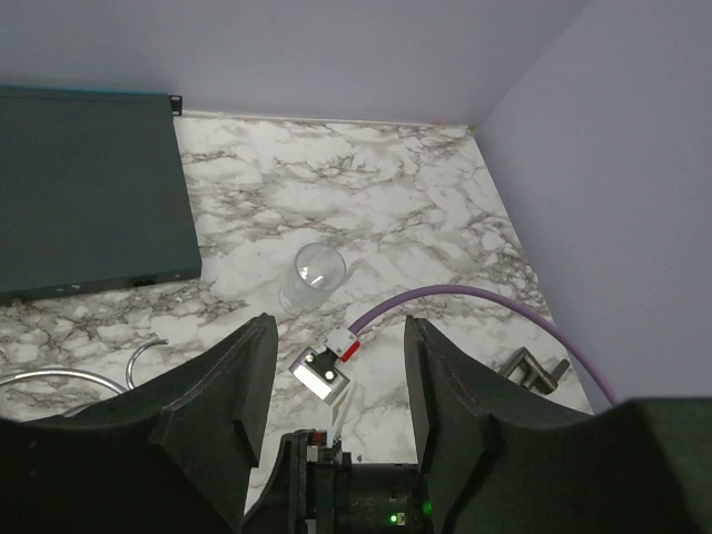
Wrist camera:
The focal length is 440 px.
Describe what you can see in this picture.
Two dark gripper fingers reach over a white and grey marbled surface with a clear glass, a dark flat panel, a purple cable with a small connector piece, and some metal fittings, bordered by plain greyish walls.
I'd like the distance from the camera to the surface at <253, 142>.
Estimated at 28.5 in.
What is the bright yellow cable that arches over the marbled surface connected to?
The arching cable is purple, not yellow.
Does the camera see the surface at <290, 409> at a greater distance than the point at <535, 366>? (yes/no)
No.
How distant is the point at <535, 366> from the surface at <290, 409>?
Close to 16.4 in.
Tell me how far into the scene the surface at <408, 235> sits, measured from the camera.
Somewhere near 30.4 in.
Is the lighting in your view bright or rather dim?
Rather dim.
